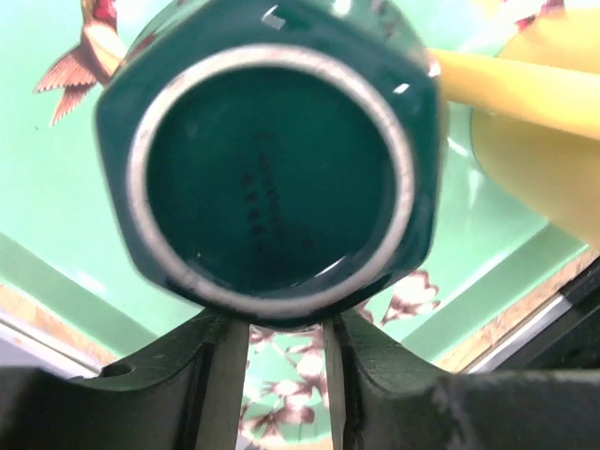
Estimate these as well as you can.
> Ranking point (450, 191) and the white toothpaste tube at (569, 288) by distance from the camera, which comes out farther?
Can't see any white toothpaste tube.
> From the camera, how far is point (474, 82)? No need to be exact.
Approx. 12 cm.
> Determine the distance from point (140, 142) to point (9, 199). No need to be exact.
Approx. 16 cm.
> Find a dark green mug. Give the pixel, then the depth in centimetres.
(270, 179), 8 cm
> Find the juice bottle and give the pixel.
No juice bottle in view.
